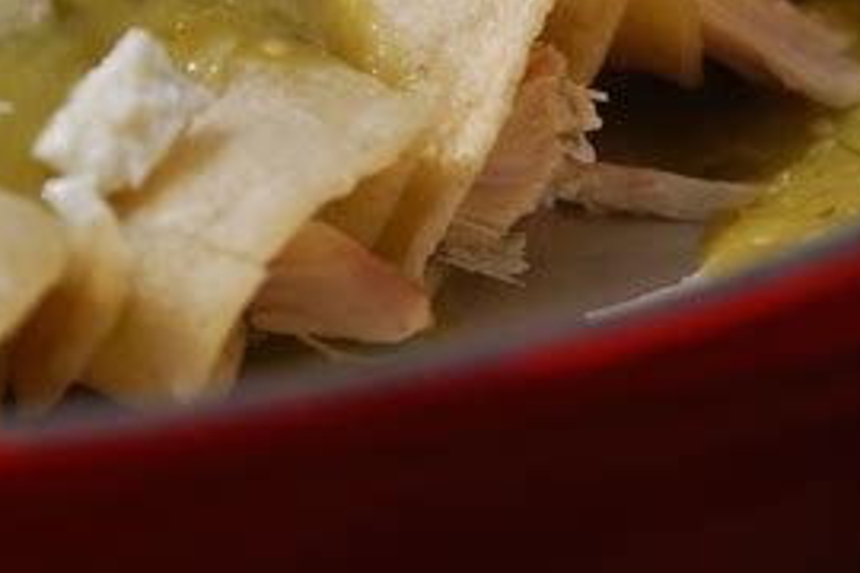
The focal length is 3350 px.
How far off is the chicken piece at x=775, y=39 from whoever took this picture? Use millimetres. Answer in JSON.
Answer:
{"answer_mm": 397}
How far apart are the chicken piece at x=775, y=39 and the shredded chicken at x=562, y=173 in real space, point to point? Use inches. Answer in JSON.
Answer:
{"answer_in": 1.3}
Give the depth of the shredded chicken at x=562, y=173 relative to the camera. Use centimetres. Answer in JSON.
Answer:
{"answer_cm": 38.2}
